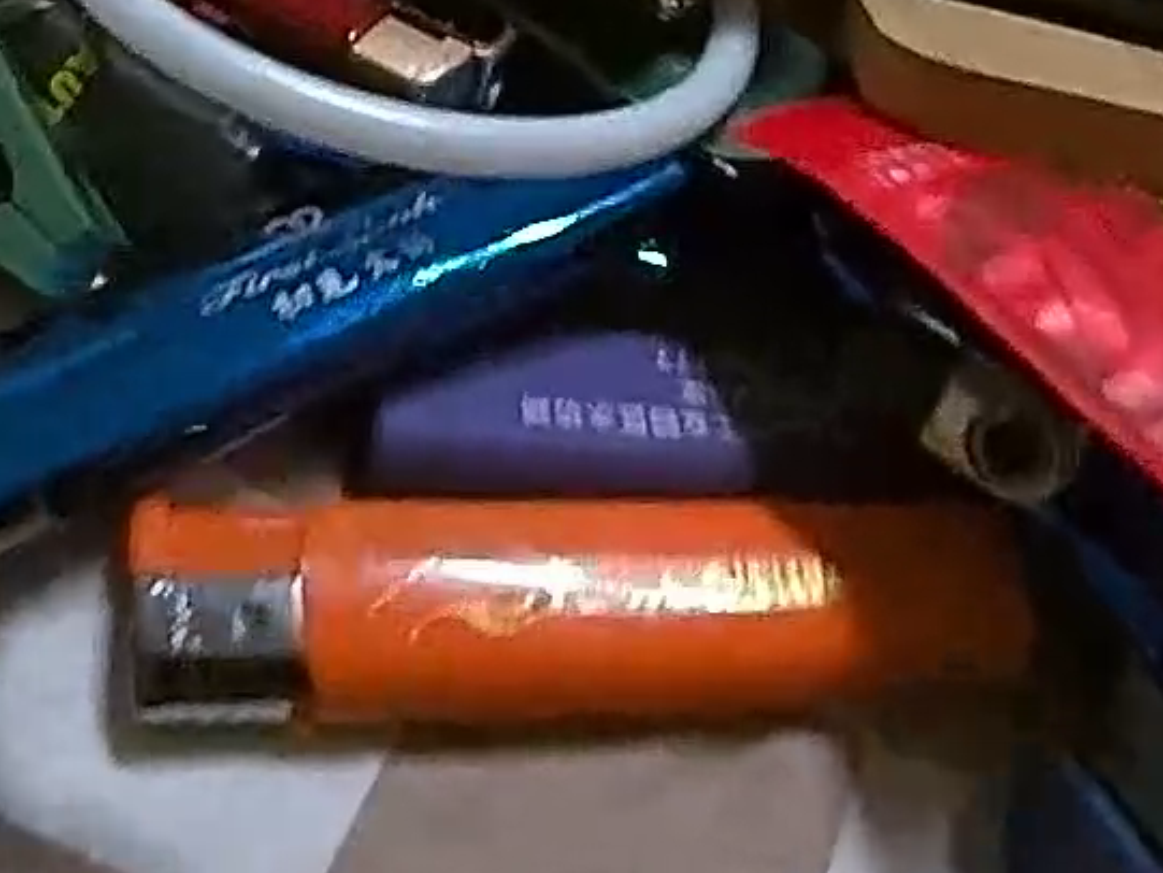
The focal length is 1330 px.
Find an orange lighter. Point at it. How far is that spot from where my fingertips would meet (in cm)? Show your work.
Where the fingertips would meet: pixel (443, 702), depth ≈ 13.1 cm
Orange lighter: pixel (570, 607), depth ≈ 10.9 cm
Ahead = object depth − fingertip depth = 10.9 − 13.1 = -2.2 cm
Right of the fingertips ≈ 1.1 cm
Down from the fingertips ≈ -1.4 cm
Total distance = √(ahead² + right² + down²) = √((-2.2)² + 1.1² + (-1.4)²) = 2.8 cm
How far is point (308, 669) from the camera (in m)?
0.104
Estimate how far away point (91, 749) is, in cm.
10.5
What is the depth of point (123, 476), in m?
0.110
